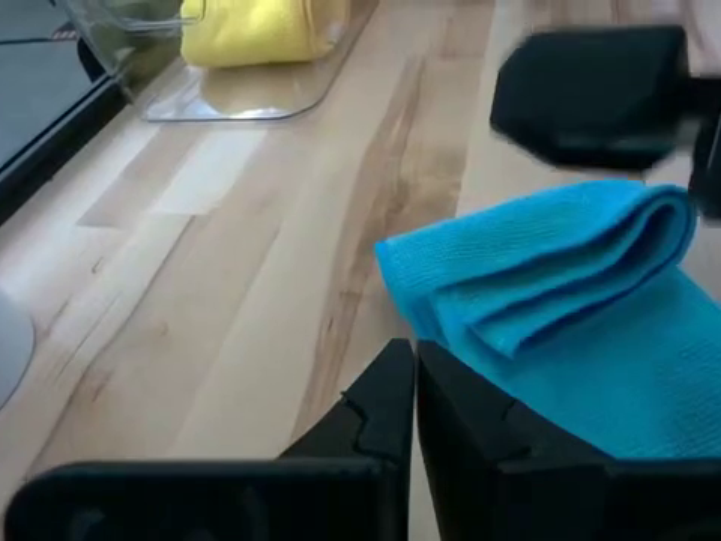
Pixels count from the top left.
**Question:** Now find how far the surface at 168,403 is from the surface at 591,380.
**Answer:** Around 159 millimeters.

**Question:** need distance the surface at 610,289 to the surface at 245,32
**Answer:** Around 309 millimeters.

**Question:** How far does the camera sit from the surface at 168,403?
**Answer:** Around 193 millimeters.

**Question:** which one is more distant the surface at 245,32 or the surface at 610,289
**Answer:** The surface at 245,32.

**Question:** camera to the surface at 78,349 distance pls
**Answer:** Around 220 millimeters.

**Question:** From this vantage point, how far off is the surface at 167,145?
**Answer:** Around 332 millimeters.

